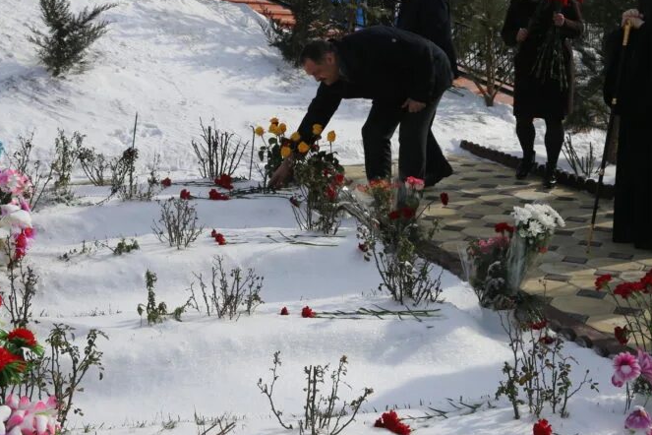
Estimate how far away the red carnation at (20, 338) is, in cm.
273.4
